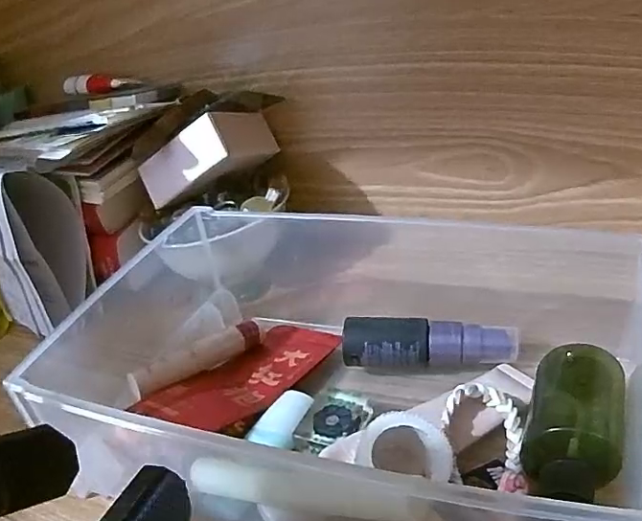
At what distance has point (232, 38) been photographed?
0.408 metres

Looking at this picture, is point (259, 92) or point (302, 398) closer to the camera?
point (302, 398)

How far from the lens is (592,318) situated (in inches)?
10.90

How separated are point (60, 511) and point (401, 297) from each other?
0.217 m

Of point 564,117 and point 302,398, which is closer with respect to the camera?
point 302,398

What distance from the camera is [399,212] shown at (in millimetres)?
422

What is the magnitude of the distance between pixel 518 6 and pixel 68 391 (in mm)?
324

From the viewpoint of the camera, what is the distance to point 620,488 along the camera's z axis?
19.4 centimetres

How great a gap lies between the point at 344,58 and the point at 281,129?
7.4 cm

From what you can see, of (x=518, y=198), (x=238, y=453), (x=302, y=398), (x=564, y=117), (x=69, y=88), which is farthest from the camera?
(x=69, y=88)

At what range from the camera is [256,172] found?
1.390 feet

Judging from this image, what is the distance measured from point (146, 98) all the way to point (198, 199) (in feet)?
0.302

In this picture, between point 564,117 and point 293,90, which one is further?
point 293,90

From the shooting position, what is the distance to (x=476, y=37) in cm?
34.1

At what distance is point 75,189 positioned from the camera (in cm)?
39.0

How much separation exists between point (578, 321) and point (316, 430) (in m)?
0.143

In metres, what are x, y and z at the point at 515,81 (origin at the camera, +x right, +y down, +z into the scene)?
(0.117, -0.114, 0.344)

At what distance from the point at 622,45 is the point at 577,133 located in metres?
0.065

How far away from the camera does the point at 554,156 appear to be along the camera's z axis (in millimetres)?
356

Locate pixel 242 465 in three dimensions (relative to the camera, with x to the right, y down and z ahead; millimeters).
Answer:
(-27, 66, 185)

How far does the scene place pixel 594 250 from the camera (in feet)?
0.849

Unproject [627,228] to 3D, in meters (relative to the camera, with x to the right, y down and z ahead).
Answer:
(0.201, -0.024, 0.356)

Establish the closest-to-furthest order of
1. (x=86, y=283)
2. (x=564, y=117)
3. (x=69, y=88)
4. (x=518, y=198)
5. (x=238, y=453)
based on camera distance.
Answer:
1. (x=238, y=453)
2. (x=564, y=117)
3. (x=518, y=198)
4. (x=86, y=283)
5. (x=69, y=88)
